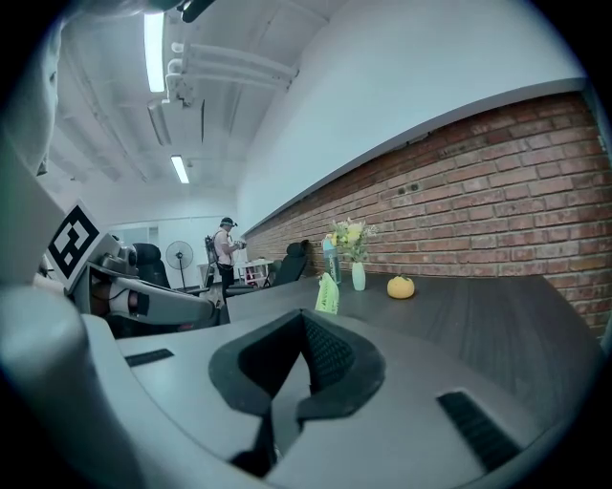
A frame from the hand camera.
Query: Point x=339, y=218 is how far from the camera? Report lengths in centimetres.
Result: 106.8 centimetres
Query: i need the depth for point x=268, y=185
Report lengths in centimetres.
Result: 190.0 centimetres
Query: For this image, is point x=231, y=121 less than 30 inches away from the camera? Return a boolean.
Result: False
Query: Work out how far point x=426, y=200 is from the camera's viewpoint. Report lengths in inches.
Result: 22.3 inches
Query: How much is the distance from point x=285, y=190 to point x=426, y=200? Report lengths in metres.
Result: 1.251 metres
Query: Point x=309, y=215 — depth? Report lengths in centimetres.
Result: 139.3 centimetres
